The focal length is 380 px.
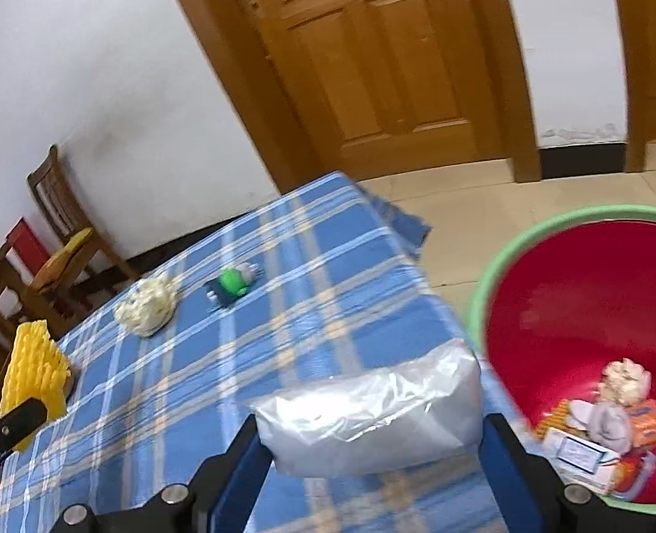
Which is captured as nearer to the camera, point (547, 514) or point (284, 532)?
point (547, 514)

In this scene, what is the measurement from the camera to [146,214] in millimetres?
1681

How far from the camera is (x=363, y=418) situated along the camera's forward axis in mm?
96

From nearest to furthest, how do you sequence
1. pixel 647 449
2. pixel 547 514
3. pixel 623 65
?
pixel 547 514
pixel 647 449
pixel 623 65

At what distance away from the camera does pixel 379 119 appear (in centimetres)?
142.5

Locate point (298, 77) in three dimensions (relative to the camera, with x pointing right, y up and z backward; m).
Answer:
(-0.138, 0.765, -1.373)

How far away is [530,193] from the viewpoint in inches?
45.27

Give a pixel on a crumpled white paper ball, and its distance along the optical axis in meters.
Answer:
[146,308], 0.313 meters

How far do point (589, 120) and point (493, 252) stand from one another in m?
0.618

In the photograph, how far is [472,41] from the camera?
1100 millimetres

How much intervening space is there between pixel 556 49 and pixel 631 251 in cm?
101.2

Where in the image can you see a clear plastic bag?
(373, 419)

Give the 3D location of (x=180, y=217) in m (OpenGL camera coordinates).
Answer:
(-0.692, 0.248, -1.664)

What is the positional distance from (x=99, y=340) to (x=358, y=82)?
129.6cm

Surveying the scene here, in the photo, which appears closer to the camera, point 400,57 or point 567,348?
point 567,348

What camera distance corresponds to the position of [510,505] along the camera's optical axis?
6.9 cm

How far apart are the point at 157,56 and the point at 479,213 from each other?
1302 mm

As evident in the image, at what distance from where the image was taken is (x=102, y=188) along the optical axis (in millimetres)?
1603

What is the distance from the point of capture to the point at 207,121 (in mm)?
1309
